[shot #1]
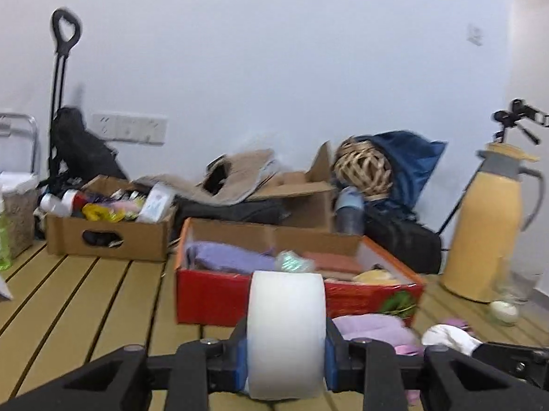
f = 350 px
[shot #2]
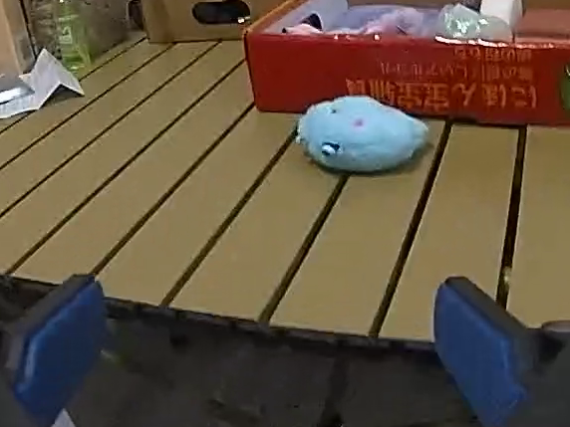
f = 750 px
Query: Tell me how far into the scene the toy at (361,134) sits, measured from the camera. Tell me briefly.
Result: Around 49.6 cm.
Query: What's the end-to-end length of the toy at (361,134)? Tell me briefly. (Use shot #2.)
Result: Roughly 9.2 cm.
